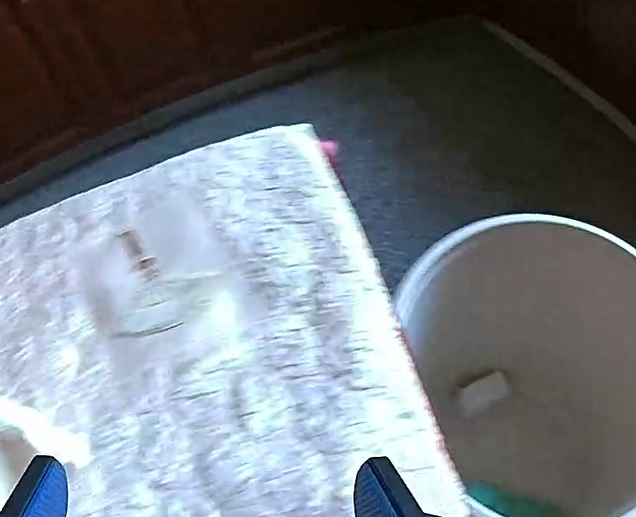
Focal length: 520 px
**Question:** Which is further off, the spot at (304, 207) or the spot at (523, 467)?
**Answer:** spot at (523, 467)

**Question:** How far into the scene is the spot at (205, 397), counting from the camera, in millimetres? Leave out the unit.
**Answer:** 268

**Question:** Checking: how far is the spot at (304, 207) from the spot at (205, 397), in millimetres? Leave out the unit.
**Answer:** 143

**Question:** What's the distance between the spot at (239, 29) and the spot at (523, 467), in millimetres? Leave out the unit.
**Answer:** 1242

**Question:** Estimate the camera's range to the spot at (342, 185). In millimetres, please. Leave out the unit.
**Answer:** 1191

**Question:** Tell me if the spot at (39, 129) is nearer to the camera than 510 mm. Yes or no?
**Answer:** no

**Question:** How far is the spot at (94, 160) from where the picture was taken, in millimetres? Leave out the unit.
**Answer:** 1397

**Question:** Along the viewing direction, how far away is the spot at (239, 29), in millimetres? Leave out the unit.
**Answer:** 1322

